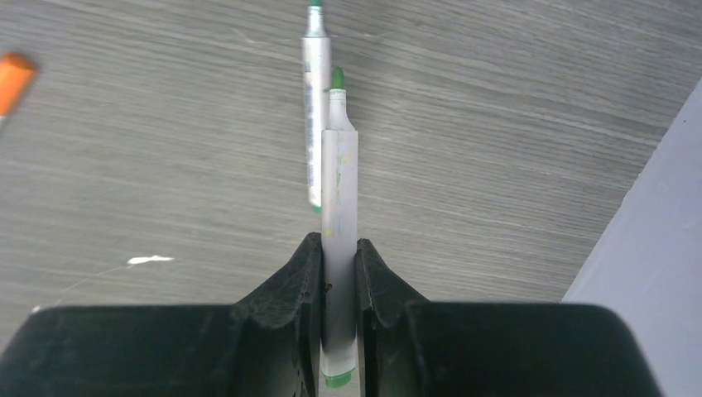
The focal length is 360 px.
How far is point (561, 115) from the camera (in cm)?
19.7
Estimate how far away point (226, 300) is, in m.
0.24
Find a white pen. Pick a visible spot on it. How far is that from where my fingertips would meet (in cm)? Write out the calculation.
Where the fingertips would meet: at (339, 246), depth ≈ 14.9 cm
White pen: at (339, 136), depth ≈ 11.4 cm
Forward = object depth − fingertip depth = 11.4 − 14.9 = -3.5 cm
Right of the fingertips ≈ 0.1 cm
Down from the fingertips ≈ -3.9 cm
Straight-line distance = √(forward² + right² + down²) = √((-3.5)² + 0.1² + (-3.9)²) = 5.2 cm
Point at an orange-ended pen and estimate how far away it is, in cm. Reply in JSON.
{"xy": [18, 69], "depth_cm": 16.3}
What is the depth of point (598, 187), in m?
0.22
